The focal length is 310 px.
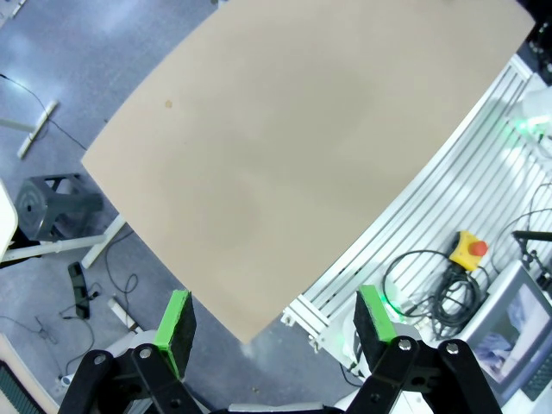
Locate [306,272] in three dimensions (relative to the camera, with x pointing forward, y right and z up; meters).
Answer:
(0.625, 0.063, -0.119)

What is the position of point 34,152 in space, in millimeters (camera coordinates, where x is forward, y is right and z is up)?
(1680, -1659, 422)

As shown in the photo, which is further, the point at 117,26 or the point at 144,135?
the point at 117,26

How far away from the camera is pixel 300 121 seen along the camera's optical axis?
62.4 centimetres

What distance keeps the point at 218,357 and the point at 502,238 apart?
1478 millimetres

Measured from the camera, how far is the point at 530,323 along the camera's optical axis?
2.092ft

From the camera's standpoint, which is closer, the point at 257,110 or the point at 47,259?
the point at 257,110

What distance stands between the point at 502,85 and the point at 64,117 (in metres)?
2.275

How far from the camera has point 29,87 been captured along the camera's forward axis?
1.695 m

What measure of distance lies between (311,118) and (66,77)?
195.8 centimetres

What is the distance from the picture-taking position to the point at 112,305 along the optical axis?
1.584 m

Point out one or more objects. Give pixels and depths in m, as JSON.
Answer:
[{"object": "red-buttoned box", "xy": [470, 249], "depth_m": 0.652}]

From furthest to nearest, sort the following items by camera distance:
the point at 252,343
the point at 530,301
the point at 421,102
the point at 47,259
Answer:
1. the point at 47,259
2. the point at 252,343
3. the point at 530,301
4. the point at 421,102

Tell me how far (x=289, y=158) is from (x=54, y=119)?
189.6cm

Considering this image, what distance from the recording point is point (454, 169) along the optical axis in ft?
2.380

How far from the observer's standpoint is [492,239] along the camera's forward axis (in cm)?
71.6

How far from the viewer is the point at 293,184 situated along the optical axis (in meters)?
0.627

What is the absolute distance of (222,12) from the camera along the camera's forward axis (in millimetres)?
638
